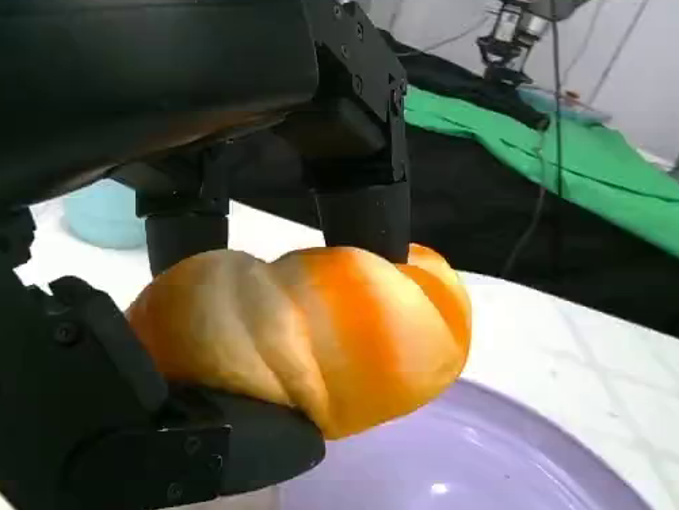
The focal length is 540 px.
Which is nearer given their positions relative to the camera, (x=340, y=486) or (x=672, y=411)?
(x=340, y=486)

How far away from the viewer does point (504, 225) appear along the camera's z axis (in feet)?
2.316

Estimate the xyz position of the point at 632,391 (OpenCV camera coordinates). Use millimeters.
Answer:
(235, 110, 433)

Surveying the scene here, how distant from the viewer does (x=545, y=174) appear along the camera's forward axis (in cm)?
68.5

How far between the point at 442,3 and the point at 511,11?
901mm

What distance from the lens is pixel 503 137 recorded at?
2.322 ft

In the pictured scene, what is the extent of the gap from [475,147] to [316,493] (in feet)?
1.792

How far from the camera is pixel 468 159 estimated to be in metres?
0.683

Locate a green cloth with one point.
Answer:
[590, 166]

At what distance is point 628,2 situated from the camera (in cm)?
175.3

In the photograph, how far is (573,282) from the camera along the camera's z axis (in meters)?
0.728

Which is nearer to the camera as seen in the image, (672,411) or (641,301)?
(672,411)

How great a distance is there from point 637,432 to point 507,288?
183 millimetres

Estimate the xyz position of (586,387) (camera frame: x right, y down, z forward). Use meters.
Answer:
(0.189, 0.102, 0.413)

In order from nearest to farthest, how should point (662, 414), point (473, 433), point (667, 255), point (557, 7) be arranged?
1. point (473, 433)
2. point (662, 414)
3. point (667, 255)
4. point (557, 7)

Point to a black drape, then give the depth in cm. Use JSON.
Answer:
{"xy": [540, 235], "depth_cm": 71.0}

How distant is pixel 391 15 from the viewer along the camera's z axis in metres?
1.877

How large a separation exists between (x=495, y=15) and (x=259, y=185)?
0.687 meters

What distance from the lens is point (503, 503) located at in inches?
10.58
